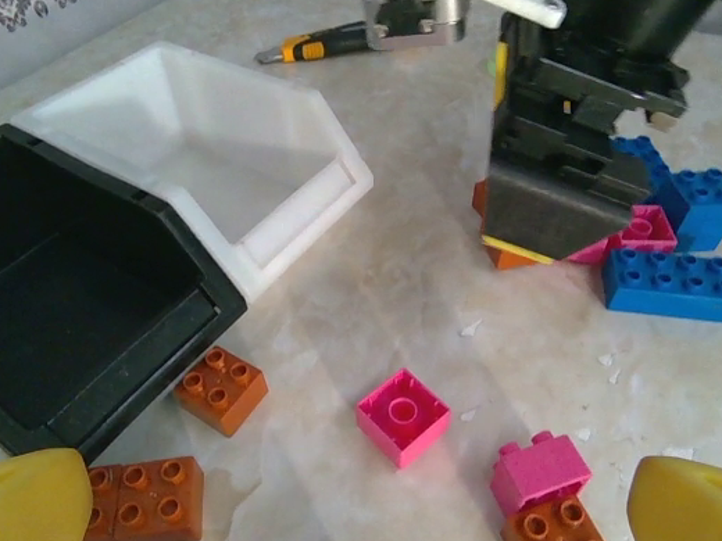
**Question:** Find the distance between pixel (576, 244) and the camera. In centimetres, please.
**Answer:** Looks like 22.6 cm.

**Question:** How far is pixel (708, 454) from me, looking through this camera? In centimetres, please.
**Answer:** Close to 25.2 cm.

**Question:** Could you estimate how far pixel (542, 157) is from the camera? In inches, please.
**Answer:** About 8.2 in from the camera.

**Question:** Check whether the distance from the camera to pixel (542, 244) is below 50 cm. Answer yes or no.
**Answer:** yes

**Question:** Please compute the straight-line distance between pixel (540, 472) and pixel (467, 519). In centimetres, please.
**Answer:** Looks like 4.2 cm.

